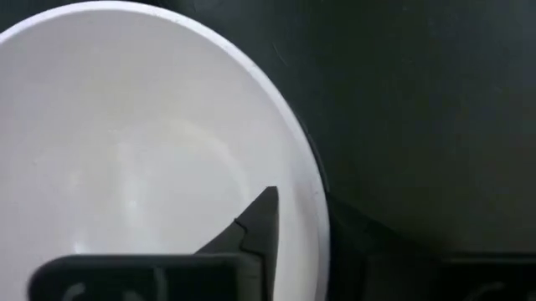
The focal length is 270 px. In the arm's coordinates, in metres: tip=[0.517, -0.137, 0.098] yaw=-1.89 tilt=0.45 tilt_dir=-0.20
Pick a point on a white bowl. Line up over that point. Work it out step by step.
White bowl: at (152, 134)
Where the gripper would land: (292, 192)
Error right in the image: about -0.081 m
Error up in the image: about 0.034 m
Image right, in the arm's axes = (cos(yaw), sin(yaw)) = (cos(-1.89), sin(-1.89)) = (-0.314, -0.949)
Image up, in the arm's axes = (-sin(yaw), cos(yaw)) = (0.949, -0.314)
Move = error right * image right + error up * image up = -0.081 * (-0.314, -0.949) + 0.034 * (0.949, -0.314) = (0.058, 0.066) m
Goal = tip + move = (0.517, -0.137) + (0.058, 0.066) = (0.575, -0.071) m
Distance to move = sqrt(0.058^2 + 0.066^2) = 0.088 m
Lined up already (within 0.02 m)? 0.088 >= 0.02, so no
